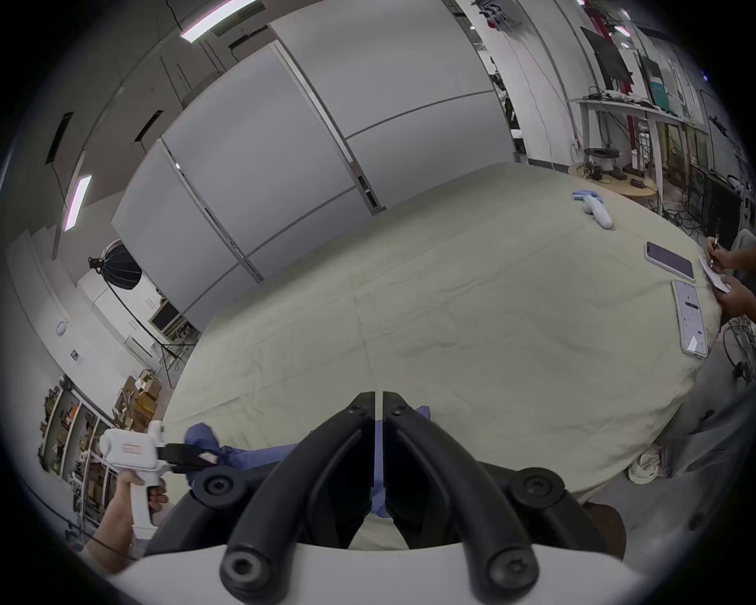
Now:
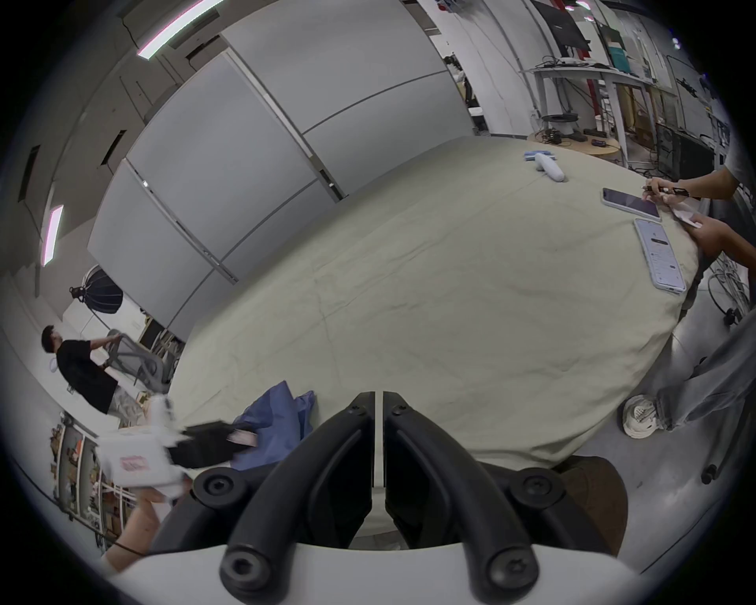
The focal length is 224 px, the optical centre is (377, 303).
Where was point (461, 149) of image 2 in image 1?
[507, 177]
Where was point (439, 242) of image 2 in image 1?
[490, 280]
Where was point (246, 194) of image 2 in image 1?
[281, 193]
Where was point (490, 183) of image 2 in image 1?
[540, 221]
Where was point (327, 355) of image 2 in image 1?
[367, 384]
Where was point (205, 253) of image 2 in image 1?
[231, 245]
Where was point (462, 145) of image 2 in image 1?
[508, 172]
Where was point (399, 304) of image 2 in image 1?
[449, 342]
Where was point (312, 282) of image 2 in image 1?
[351, 299]
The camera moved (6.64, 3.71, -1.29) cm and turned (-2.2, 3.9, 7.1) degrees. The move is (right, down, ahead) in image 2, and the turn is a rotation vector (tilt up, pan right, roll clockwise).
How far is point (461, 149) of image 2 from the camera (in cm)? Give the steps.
Match in image 1: (507, 177)
Lens distortion: too large to triangulate
Depth ≈ 78.4 cm
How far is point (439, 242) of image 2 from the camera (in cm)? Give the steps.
Match in image 1: (490, 280)
Lens distortion: too large to triangulate
Depth ≈ 44.8 cm
